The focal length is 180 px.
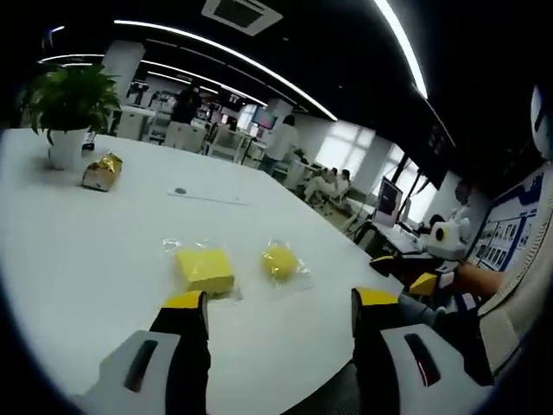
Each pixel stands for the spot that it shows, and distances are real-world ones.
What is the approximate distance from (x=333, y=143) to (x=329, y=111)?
1053 mm

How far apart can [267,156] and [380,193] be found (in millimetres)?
2939

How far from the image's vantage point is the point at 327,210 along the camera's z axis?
441.2 centimetres

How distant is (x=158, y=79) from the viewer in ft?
12.22

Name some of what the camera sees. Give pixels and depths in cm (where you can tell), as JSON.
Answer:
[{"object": "round block", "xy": [280, 260], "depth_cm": 38.0}, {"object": "square block", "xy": [205, 270], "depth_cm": 25.5}, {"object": "potted plant", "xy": [67, 108]}, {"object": "table", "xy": [78, 242]}, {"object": "gold packet", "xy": [102, 171]}]

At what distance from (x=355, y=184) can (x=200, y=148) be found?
4.04 meters

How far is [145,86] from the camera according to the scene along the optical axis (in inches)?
133.06

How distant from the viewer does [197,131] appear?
8.834 feet

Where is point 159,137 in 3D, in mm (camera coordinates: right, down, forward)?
(-1979, -1142, 2362)

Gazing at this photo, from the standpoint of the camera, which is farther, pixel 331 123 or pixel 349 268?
pixel 331 123

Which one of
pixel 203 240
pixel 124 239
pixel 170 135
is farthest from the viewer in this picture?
pixel 170 135

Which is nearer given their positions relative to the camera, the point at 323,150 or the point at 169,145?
the point at 169,145

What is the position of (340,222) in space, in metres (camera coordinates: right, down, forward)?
(1.375, 0.339, 3.990)

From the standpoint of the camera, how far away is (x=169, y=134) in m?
2.28

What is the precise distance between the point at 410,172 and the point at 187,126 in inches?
199.31

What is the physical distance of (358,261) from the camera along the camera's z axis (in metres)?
0.63

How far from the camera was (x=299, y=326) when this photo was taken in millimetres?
274

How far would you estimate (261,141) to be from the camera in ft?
12.58
